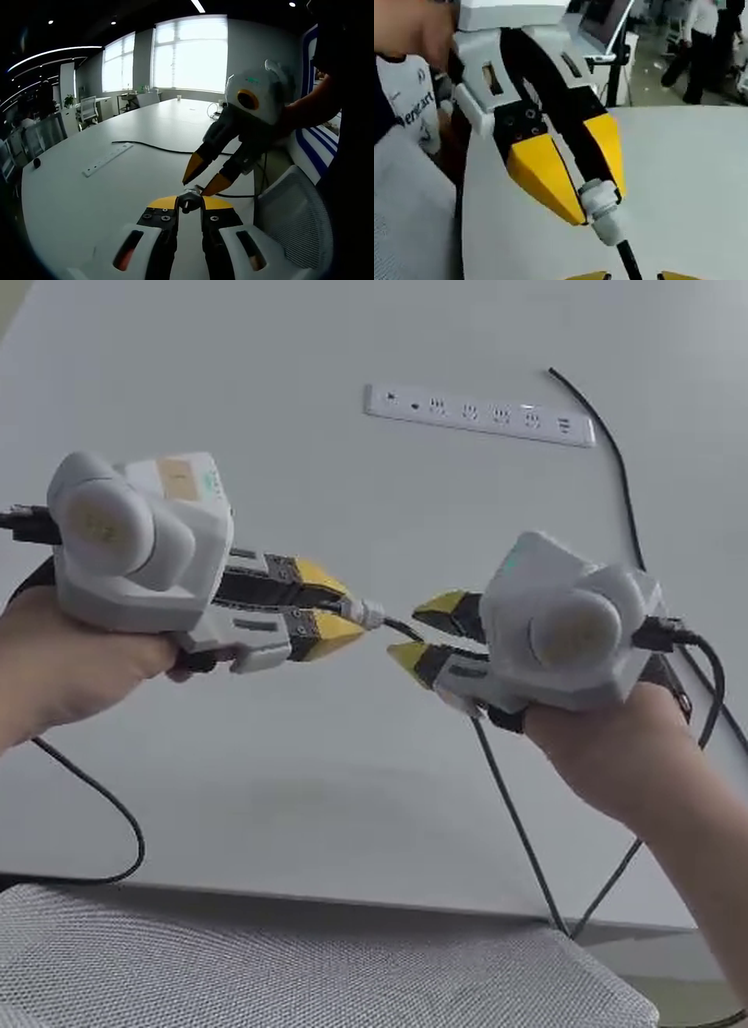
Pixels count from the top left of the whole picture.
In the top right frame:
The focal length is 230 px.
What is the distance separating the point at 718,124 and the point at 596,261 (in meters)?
0.56

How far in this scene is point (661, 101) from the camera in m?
2.35

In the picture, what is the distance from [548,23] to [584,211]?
0.12 m

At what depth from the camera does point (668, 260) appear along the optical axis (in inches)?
10.15

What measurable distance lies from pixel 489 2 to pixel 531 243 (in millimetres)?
281

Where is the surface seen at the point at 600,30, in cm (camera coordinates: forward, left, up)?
(56.2, -8.8, 29.1)

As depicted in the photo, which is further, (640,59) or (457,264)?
(640,59)

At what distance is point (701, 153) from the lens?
457 mm

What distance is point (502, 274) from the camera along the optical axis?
25.5 centimetres

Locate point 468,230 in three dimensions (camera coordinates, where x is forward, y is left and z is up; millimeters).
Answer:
(307, 145, -126)

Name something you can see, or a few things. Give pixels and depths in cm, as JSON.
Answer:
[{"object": "gland", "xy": [601, 207], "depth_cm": 10.8}]

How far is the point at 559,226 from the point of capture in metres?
0.31

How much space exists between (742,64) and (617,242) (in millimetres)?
2798

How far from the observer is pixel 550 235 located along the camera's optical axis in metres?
0.30

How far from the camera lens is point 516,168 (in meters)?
0.11

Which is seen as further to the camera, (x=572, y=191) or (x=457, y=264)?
(x=457, y=264)

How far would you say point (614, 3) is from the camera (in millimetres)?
521

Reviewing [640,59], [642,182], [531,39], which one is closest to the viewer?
[531,39]
